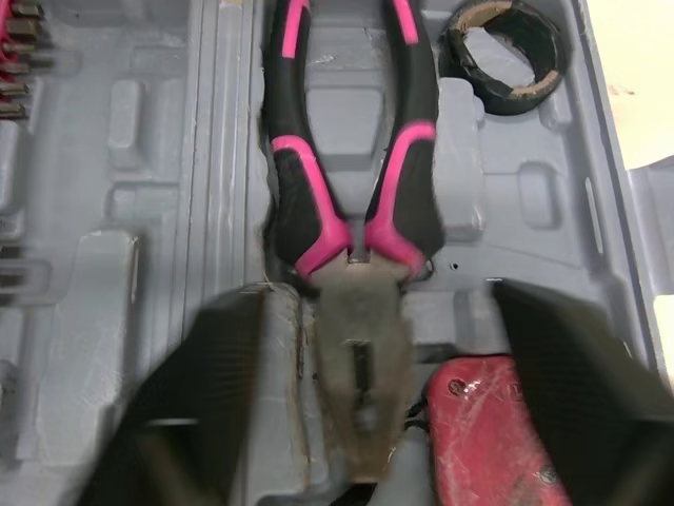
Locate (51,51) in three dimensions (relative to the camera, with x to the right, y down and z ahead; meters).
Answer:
(-0.100, -0.069, 0.141)

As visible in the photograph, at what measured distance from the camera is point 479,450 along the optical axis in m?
0.112

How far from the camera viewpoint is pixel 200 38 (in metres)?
0.135

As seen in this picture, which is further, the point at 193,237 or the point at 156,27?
the point at 156,27

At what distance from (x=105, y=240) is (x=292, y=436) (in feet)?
0.252

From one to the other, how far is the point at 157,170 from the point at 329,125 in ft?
0.188

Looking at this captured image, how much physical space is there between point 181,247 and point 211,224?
1.1 centimetres

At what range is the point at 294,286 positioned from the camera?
122 millimetres

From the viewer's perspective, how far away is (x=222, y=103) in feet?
0.435

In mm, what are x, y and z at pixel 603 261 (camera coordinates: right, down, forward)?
(82, 3, 130)

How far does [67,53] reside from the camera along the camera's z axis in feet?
0.463

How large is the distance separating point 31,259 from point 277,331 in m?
0.077

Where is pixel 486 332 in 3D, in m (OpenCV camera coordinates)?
(0.043, 0.024, 0.124)

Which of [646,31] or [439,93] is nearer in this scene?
[439,93]

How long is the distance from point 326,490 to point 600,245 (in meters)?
0.111

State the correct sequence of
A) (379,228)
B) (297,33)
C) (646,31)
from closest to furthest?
(379,228)
(297,33)
(646,31)

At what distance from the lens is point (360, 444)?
0.096 meters

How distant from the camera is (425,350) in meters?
0.123

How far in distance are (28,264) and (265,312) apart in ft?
0.243

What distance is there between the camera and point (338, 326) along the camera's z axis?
0.107m

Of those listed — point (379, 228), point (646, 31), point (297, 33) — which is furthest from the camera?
point (646, 31)

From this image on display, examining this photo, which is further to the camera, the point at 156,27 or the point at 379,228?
the point at 156,27

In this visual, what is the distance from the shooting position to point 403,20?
0.137m
